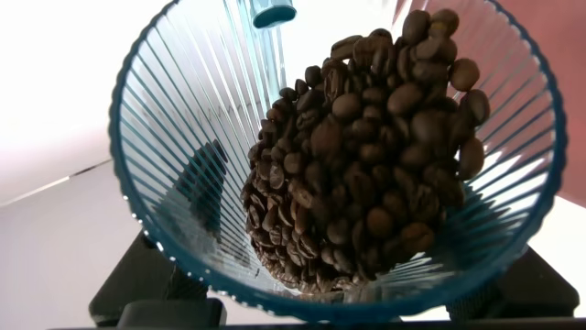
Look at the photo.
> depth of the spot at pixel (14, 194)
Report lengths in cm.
Depth: 45.9 centimeters.
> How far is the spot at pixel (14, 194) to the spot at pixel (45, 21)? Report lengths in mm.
Close to 309 millimeters.
